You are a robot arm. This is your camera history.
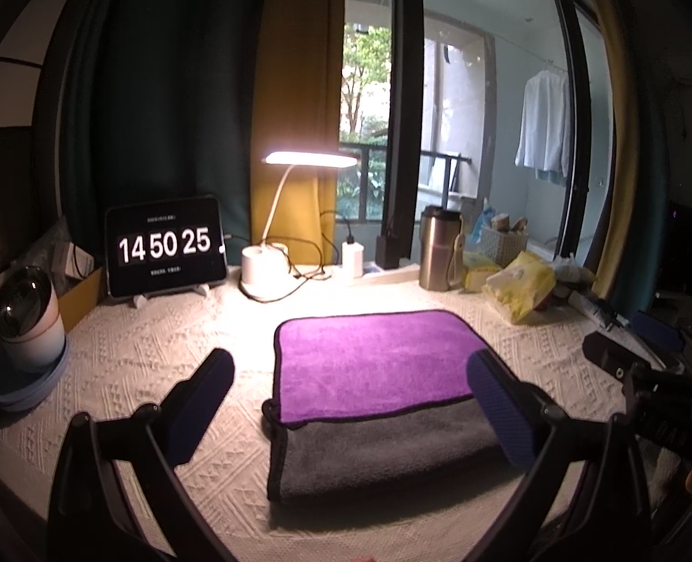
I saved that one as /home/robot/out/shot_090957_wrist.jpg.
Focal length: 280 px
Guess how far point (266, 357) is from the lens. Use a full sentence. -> Seen from the camera, point (266, 357) lies at a depth of 34.3 centimetres.
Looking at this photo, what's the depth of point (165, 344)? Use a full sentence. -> The photo places point (165, 344) at a depth of 33.3 centimetres.
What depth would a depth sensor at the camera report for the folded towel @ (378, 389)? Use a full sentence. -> The distance from the camera to the folded towel @ (378, 389) is 29.9 centimetres.
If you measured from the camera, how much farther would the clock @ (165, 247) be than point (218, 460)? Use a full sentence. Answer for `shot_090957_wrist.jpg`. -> Measured from the camera, the clock @ (165, 247) sits behind point (218, 460) by 25.7 centimetres.
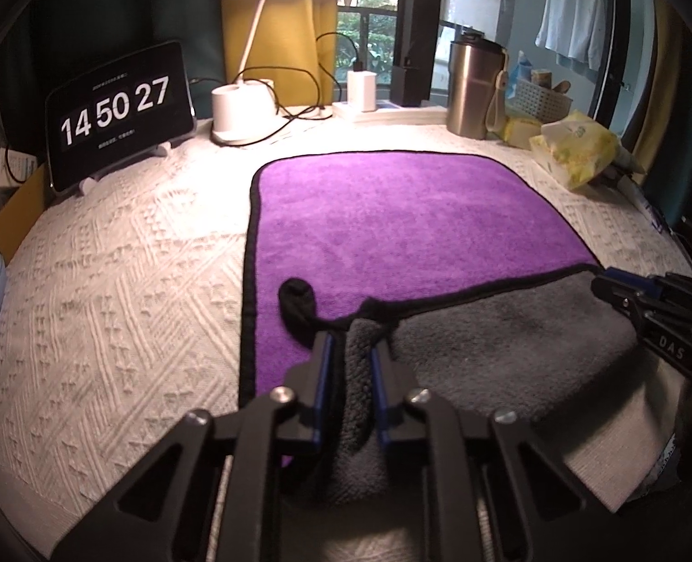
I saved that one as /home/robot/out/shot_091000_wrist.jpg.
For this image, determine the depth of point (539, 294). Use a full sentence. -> By my estimate, point (539, 294) is 15.3 centimetres from the camera.
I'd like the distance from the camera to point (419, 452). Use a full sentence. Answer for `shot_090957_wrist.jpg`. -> The camera is separated from point (419, 452) by 20.0 centimetres.
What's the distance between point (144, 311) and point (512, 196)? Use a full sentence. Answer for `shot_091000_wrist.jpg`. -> The distance separating point (144, 311) and point (512, 196) is roughly 33.0 centimetres.
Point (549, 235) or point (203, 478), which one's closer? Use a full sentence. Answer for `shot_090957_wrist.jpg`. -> Of point (203, 478) and point (549, 235), the camera is closer to point (203, 478).
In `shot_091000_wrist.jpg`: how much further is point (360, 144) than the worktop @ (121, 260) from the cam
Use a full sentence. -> Along the optical axis, point (360, 144) is offset behind the worktop @ (121, 260) by 13.5 centimetres.
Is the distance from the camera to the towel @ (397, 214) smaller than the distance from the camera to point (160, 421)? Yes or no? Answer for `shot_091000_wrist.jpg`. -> No.
